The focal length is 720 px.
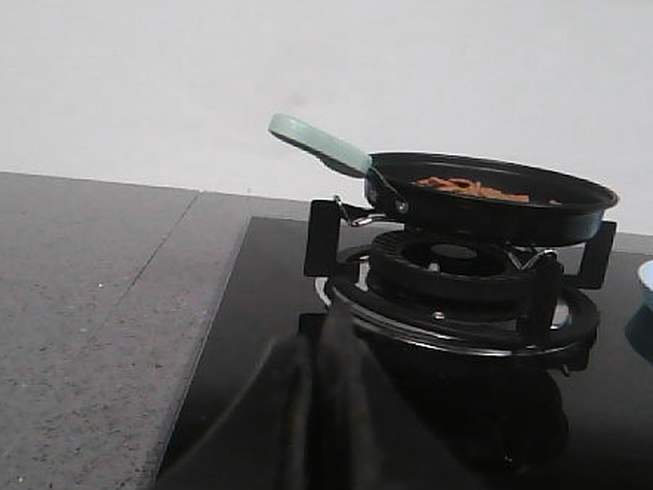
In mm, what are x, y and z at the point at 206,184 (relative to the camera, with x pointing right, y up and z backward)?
(-123, 62, -740)

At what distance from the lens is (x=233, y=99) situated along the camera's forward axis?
28.04 inches

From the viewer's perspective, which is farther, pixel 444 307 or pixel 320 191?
pixel 320 191

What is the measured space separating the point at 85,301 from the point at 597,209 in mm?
306

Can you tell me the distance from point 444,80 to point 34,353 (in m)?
0.482

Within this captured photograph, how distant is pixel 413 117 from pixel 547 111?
0.436 ft

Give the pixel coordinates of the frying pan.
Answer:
(490, 196)

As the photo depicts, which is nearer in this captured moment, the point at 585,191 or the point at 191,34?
the point at 585,191

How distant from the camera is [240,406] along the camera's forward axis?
9.9 centimetres

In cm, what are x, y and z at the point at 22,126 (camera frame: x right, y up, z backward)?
(-29.9, 11.7, -71.6)

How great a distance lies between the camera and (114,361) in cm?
36.9

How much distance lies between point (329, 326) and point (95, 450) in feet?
0.678

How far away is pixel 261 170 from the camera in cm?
73.7

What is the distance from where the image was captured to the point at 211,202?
0.702 m

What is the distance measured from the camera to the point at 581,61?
70.8cm

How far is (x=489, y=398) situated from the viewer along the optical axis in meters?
0.363

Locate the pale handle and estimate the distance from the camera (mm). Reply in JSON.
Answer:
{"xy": [317, 144], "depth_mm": 382}

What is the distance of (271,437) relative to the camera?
0.283 ft

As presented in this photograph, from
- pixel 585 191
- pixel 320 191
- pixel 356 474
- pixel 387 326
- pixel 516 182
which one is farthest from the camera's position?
pixel 320 191
